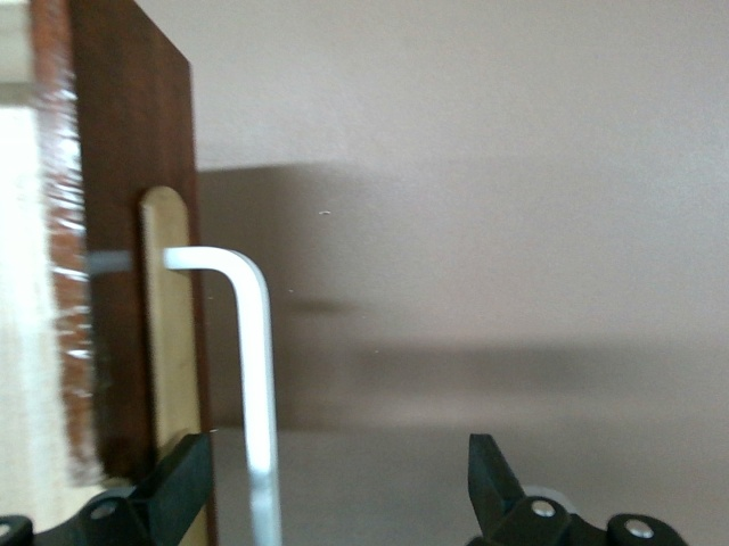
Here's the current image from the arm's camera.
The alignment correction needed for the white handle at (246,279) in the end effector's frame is thirty-one millimetres to the left and sixty-three millimetres up.
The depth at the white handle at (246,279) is one hundred fifty-one millimetres.
